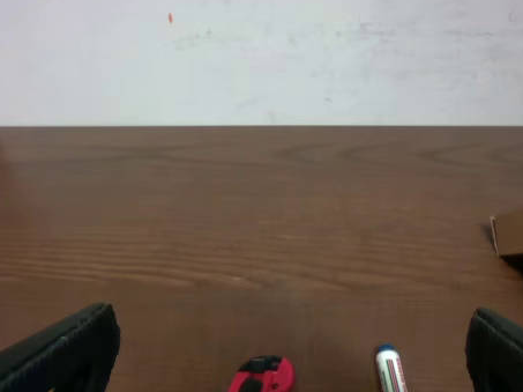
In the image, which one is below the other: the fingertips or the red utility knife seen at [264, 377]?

the red utility knife seen at [264, 377]

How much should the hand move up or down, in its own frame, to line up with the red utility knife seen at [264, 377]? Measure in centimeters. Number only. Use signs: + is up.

-14.3

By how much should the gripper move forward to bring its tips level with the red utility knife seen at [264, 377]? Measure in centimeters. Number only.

9.6

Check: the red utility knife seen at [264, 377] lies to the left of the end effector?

yes

